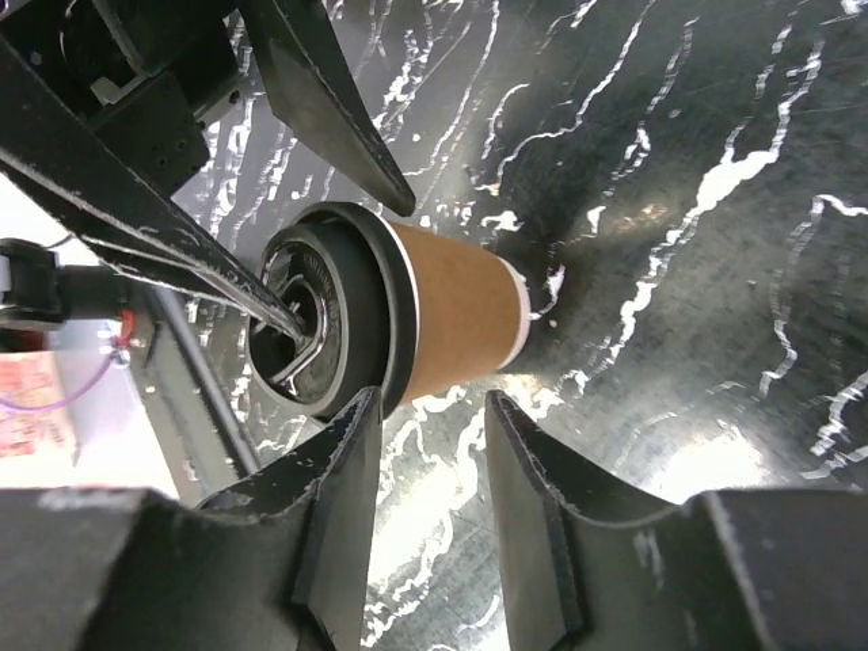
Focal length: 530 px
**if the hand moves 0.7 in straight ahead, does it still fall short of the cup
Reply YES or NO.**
YES

